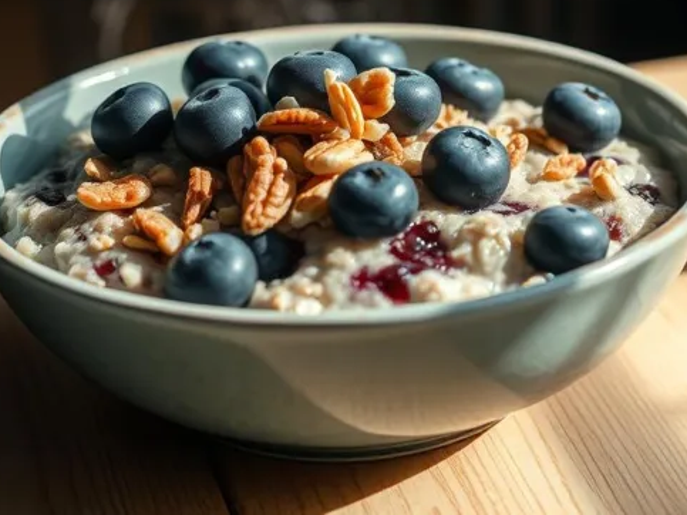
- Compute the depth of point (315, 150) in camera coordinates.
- about 56.3 centimetres
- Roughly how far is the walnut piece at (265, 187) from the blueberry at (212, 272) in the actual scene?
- about 2.9 centimetres
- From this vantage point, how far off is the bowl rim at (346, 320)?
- about 52.0 centimetres
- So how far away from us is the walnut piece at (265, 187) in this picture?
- about 55.4 centimetres
